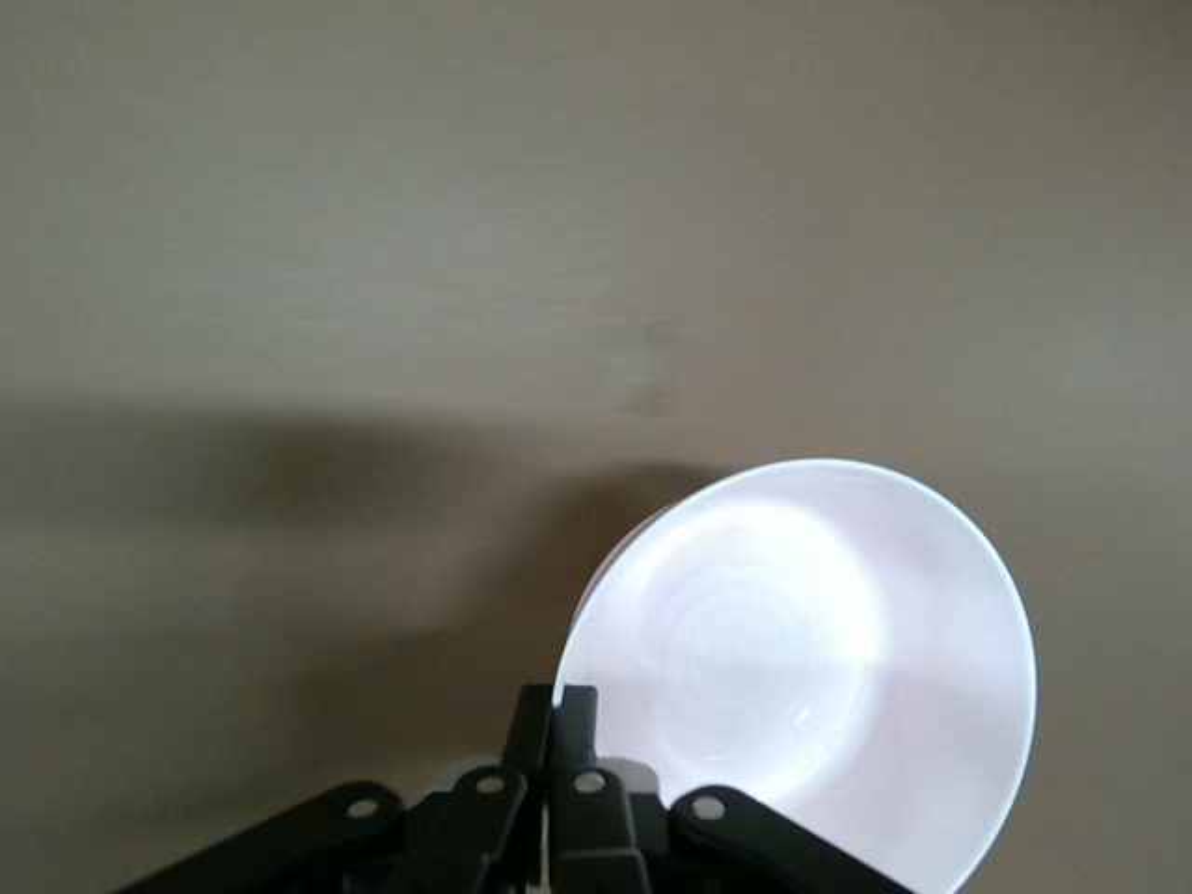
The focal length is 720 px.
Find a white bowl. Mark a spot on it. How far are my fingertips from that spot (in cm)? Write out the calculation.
Where the fingertips would meet: pixel (556, 728), depth ~ 16.4 cm
White bowl: pixel (805, 637), depth ~ 19.7 cm
Forward = object depth - fingertip depth = 19.7 - 16.4 = 3.3 cm
Right of the fingertips ~ 6.6 cm
Down from the fingertips ~ -1.2 cm
Straight-line distance = sqrt(forward**2 + right**2 + down**2) = sqrt(3.3**2 + 6.6**2 + (-1.2)**2) = 7.5 cm
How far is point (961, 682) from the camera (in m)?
0.174
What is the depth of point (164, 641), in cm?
18.4
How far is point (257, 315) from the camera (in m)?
0.180
